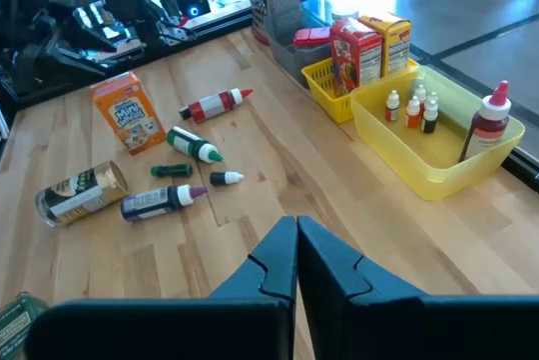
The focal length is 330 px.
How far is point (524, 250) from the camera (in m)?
0.331
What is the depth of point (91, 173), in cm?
46.3
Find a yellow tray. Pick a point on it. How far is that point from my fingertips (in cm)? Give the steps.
Where the fingertips would meet: at (301, 233), depth: about 10.9 cm
Yellow tray: at (426, 169), depth: about 35.1 cm
Ahead = object depth - fingertip depth = 35.1 - 10.9 = 24.2 cm
Right of the fingertips: about 16.0 cm
Down from the fingertips: about -2.8 cm
Distance = sqrt(ahead^2 + right^2 + down^2) = sqrt(24.2^2 + 16.0^2 + (-2.8)^2) = 29.1 cm
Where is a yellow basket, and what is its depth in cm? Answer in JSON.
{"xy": [317, 73], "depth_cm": 54.3}
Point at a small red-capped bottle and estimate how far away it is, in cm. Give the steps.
Location: (490, 119)
Edges: (473, 117), (504, 129)
Size in the image = sqrt((504 - 473)^2 + (129 - 117)^2) = 33 px
Physical size: about 3.4 cm
Depth = focal length * physical size / size in the image = 330 * 3.4 / 33 = 34.0 cm
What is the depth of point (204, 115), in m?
0.574
